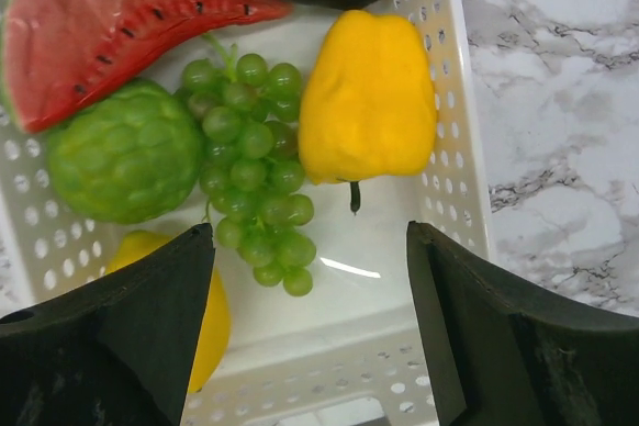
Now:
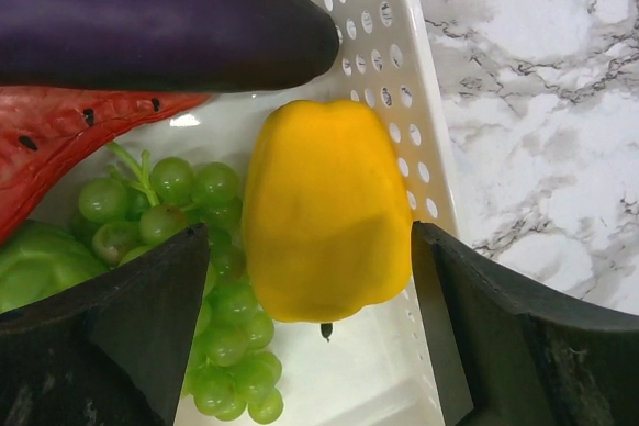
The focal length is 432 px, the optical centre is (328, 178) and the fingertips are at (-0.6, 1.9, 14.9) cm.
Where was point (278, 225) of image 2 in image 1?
[327, 96]
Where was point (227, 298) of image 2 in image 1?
[279, 167]
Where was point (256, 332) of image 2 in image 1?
[298, 209]
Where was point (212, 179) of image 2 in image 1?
[281, 73]
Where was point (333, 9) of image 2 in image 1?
out of view
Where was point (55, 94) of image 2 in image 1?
out of view
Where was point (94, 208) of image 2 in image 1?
[193, 80]
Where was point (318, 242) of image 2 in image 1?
[356, 111]
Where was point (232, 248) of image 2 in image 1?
[289, 130]
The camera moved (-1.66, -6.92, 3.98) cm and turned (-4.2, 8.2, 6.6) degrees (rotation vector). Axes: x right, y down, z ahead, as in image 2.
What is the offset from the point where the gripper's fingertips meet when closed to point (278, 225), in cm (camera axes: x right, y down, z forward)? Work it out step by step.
Match in image 1: (327, 96)
Lens distortion: small
With the camera's turn undone = (327, 96) rotated by (4.2, -8.2, -6.6) degrees = (253, 66)
Disparity in y = 66 − 225 = -159 px
Pixels from centre = 66 − 178 = -112 px
Depth = (focal length × move down − pixels from centre × move ahead) / disparity = (432 × (-6.92) − (-112) × 3.98) / (-159) = (-2989.44 − (-445.76)) / (-159) = -2543.68 / (-159) = 16.0 cm
Right of the camera = (x − centre x) × depth / focal length = (278 − 328) × 16.0 / 432 = -1.9 cm
Down from the camera = (y − centre y) × depth / focal length = (225 − 178) × 16.0 / 432 = 1.7 cm
Offset = (right, down, depth) − fingertips = (-1.9, 1.7, 16.0) − (-0.6, 1.9, 14.9) = (-1.3, -0.2, 1.1) cm
Between the fingers? maybe
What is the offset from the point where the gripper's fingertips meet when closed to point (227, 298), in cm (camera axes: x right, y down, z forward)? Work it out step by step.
Match in image 1: (279, 167)
Lens distortion: small
With the camera's turn undone = (279, 167) rotated by (4.2, -8.2, -6.6) degrees = (212, 144)
Disparity in y = 144 − 298 = -154 px
Pixels from centre = 144 − 178 = -34 px
Depth = (focal length × move down − pixels from centre × move ahead) / disparity = (432 × (-6.92) − (-34) × 3.98) / (-154) = (-2989.44 − (-135.32)) / (-154) = -2854.12 / (-154) = 18.5 cm
Right of the camera = (x − centre x) × depth / focal length = (227 − 328) × 18.5 / 432 = -4.3 cm
Down from the camera = (y − centre y) × depth / focal length = (298 − 178) × 18.5 / 432 = 5.1 cm
Offset = (right, down, depth) − fingertips = (-4.3, 5.1, 18.5) − (-0.6, 1.9, 14.9) = (-3.7, 3.2, 3.6) cm
Between the fingers? no
